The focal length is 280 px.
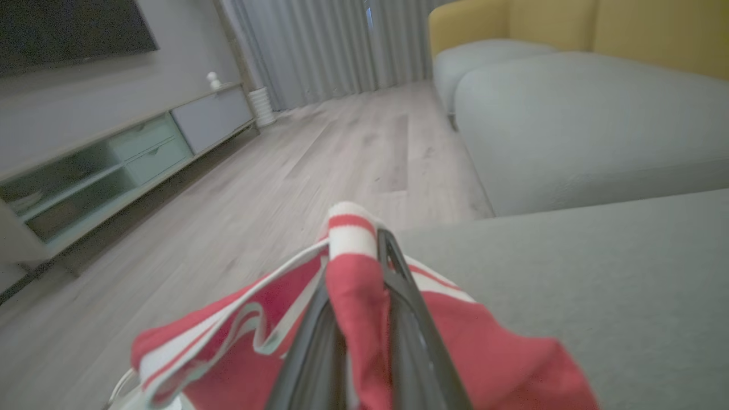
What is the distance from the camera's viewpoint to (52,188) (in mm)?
1296

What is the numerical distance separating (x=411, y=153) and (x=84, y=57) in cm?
193.9

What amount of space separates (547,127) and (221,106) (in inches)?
92.56

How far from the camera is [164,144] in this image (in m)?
1.694

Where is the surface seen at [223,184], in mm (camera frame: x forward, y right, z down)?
(1777, -902, -207)

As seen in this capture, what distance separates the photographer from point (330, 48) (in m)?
3.167

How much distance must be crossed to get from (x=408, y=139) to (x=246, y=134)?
191.9 centimetres

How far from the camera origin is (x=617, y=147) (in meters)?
0.455

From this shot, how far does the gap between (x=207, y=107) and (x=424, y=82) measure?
2212 millimetres

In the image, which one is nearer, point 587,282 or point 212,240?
point 587,282

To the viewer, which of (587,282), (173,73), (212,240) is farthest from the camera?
(173,73)

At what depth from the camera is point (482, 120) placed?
867mm

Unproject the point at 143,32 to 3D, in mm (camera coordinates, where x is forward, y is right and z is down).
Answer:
(1867, -1546, -1298)

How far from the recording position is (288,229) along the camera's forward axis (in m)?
1.165

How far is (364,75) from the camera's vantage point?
128.88 inches

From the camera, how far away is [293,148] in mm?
2095

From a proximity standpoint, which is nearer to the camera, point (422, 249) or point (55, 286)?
point (422, 249)

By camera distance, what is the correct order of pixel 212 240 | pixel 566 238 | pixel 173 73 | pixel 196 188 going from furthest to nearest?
pixel 173 73 > pixel 196 188 > pixel 212 240 > pixel 566 238

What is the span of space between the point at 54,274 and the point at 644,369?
2050mm

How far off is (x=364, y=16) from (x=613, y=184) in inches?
130.62

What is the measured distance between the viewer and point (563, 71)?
2.770ft

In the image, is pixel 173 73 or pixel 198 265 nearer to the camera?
pixel 198 265

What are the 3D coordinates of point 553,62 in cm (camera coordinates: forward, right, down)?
(97.3, 68.0, -55.6)
